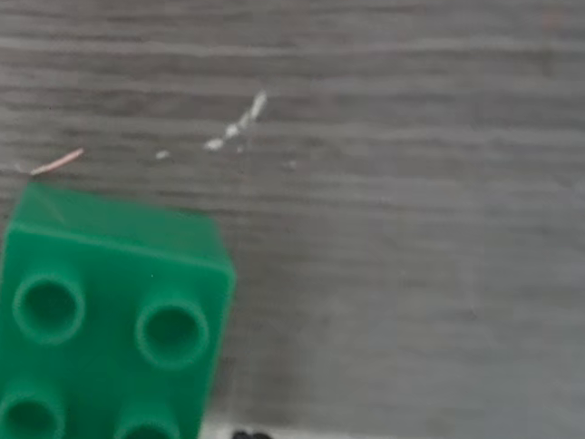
Tell me the distance from the viewpoint to pixel [147, 381]. (in m)
Answer:
The camera is 0.087 meters from pixel [147, 381].
Compute the depth of pixel [568, 144] in camera coordinates. (in m)
Answer:
Around 0.115 meters.
How much greater is the camera distance to pixel [351, 410] than to pixel [131, 263] in m?
Answer:
0.039 meters behind.
Range to pixel [455, 2] in m?
Answer:
That's 0.103 meters.
Which is nearer to us in this shot, pixel [50, 279] or pixel [558, 356]?
Answer:
Going with pixel [50, 279].
